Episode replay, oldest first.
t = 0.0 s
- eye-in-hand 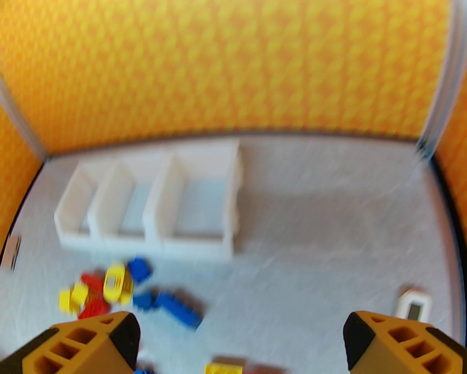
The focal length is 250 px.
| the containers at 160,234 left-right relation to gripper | left |
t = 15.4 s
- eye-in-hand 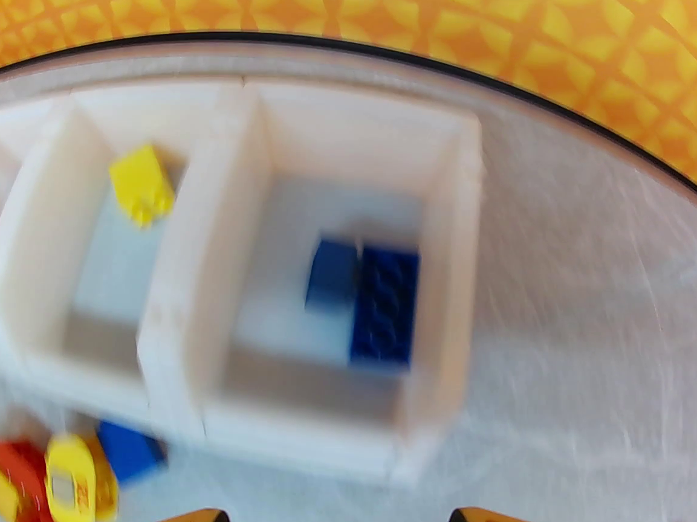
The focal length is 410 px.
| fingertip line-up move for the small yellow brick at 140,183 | left 11.5 centimetres, then up 5.7 centimetres |
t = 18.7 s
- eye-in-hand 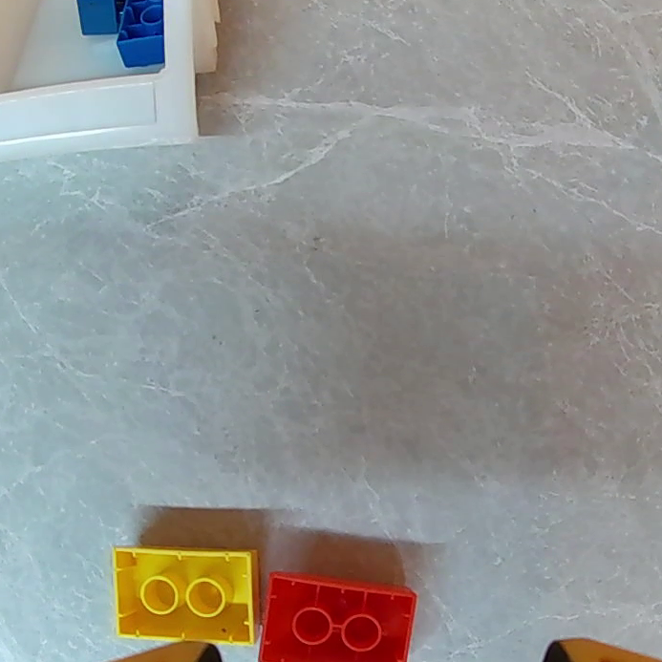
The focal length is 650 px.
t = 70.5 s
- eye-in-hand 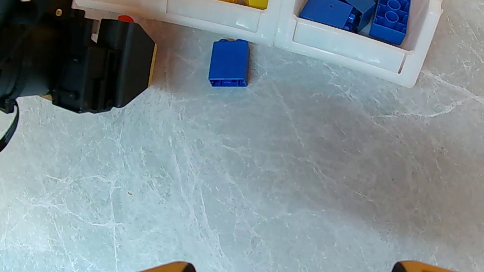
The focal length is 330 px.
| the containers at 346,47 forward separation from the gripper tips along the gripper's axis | 18.7 centimetres |
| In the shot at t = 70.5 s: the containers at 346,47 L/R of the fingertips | right |
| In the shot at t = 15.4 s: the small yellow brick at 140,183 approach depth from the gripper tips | 16.9 centimetres |
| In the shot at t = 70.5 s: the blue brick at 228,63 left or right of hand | left |
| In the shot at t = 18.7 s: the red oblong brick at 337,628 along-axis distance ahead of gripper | 6.9 centimetres |
